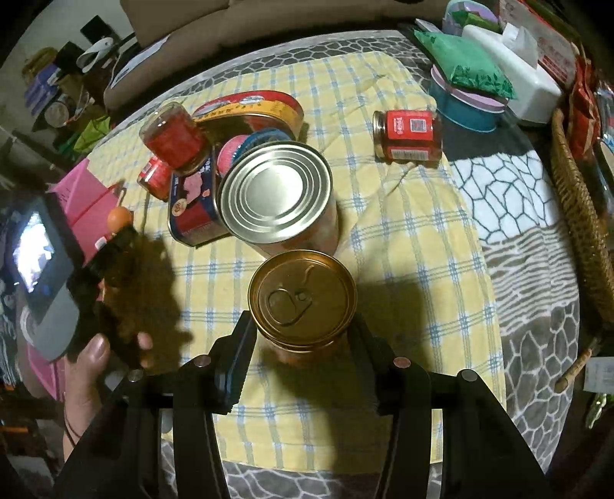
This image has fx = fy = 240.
<question>width check, the gold-lidded can vs 3 cm: is it wider</question>
<answer>Yes.</answer>
<question>Do you have the red jar in sight?</question>
<answer>Yes.</answer>
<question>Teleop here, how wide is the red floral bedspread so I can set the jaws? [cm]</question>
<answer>No red floral bedspread in view, so I can't say.</answer>
